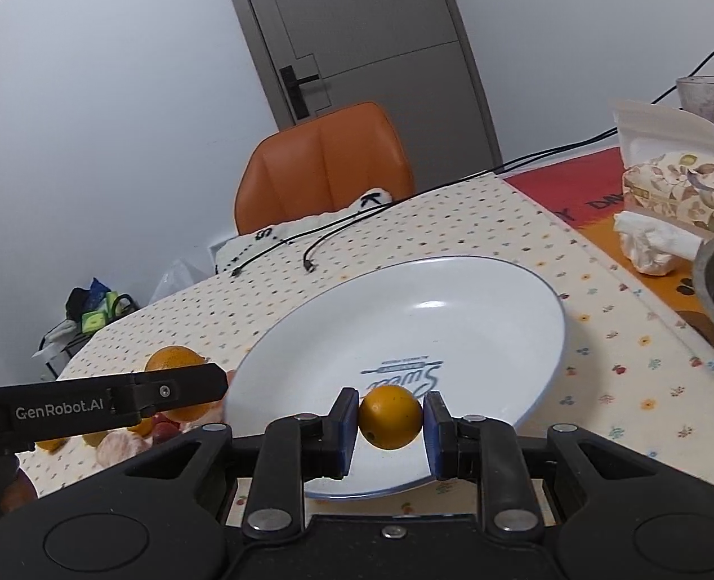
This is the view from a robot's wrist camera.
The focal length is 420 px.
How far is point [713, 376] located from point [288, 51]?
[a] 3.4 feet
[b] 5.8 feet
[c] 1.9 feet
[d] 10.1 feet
[b]
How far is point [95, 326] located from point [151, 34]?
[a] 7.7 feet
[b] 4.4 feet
[b]
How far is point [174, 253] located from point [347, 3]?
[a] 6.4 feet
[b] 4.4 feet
[b]
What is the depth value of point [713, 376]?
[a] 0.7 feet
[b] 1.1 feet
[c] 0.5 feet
[c]
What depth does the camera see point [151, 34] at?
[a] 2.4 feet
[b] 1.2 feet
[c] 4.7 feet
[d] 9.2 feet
[c]
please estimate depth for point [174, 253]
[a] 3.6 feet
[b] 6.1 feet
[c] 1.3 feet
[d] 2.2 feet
[b]
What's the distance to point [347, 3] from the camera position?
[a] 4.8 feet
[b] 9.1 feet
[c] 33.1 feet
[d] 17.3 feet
[a]
